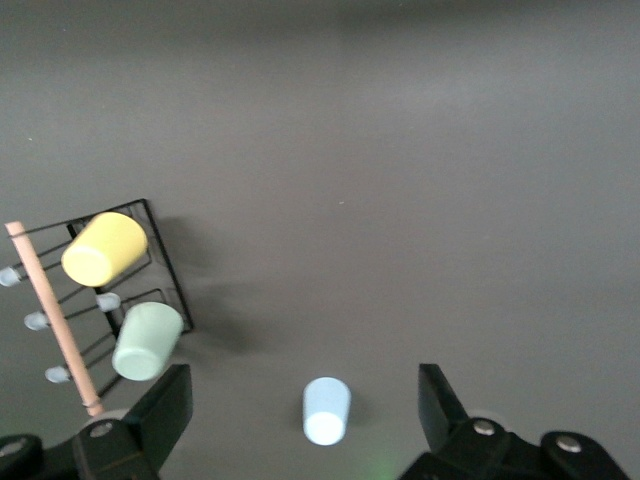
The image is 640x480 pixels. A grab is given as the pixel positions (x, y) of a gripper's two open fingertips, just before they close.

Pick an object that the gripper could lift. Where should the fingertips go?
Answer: [[298, 412], [353, 415]]

